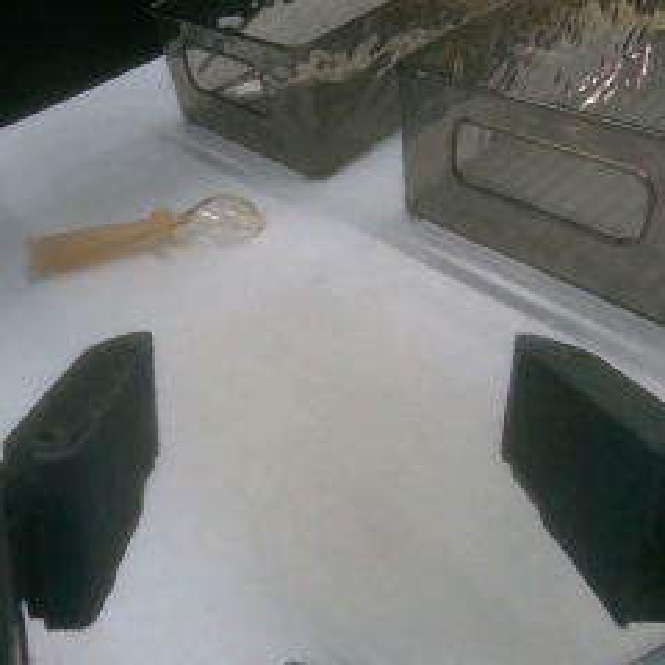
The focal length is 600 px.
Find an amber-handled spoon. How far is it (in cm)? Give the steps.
Location: (225, 214)
Edges: (30, 254), (256, 211)
Apparent span = √((256 - 30)² + (254 - 211)²) = 230 px
Physical span ≈ 12.4 cm
Distance = focal length × physical span / apparent span = 600 × 12.4 / 230 = 32.3 cm
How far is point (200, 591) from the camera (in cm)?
19.0
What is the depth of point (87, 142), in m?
0.432
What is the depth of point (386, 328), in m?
0.257
